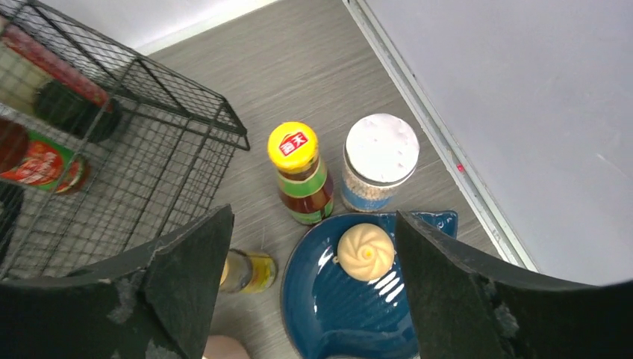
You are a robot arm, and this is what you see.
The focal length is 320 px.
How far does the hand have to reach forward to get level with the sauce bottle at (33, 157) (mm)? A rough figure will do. 125mm
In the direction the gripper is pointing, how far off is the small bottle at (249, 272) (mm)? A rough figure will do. 29mm
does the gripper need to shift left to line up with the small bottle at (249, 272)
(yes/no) yes
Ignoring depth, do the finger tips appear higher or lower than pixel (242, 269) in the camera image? higher
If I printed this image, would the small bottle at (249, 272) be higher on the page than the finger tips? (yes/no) no
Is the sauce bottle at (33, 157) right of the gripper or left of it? left
